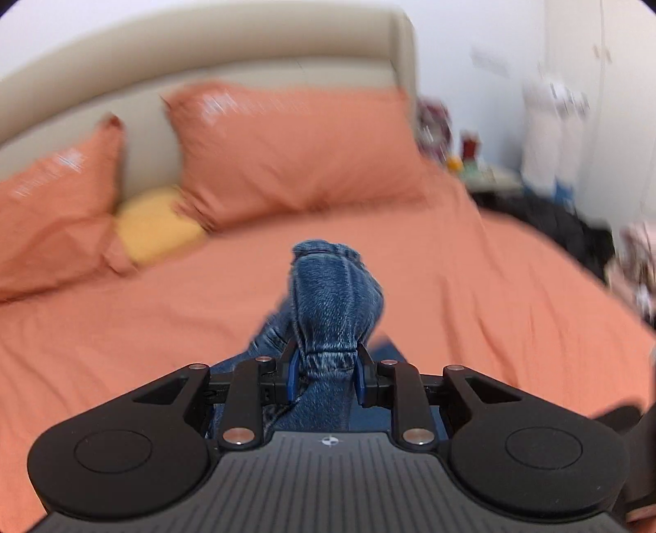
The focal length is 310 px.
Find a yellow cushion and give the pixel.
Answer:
(156, 226)

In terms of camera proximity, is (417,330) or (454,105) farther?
(454,105)

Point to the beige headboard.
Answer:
(205, 53)

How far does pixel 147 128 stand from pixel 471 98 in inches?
56.30

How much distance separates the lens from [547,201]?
0.964 m

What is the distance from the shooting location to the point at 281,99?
28.33 inches

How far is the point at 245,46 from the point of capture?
2.367ft

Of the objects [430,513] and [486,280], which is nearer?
[430,513]

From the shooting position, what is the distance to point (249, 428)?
6.3cm

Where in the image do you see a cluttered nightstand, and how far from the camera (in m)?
[484,172], 1.296 m

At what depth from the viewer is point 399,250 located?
0.628m

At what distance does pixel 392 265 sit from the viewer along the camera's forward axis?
1.901 feet

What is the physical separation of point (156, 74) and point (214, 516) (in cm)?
101.1

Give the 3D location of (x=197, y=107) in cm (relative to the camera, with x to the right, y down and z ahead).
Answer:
(-35.3, -44.0, 66.5)

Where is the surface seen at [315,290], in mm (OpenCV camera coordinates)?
(-7, 7, 138)

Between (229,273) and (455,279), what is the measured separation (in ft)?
1.388

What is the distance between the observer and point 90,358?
36.5 cm

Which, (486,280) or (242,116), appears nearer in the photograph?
(486,280)

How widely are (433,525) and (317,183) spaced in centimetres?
74.3

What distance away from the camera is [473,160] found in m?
1.178
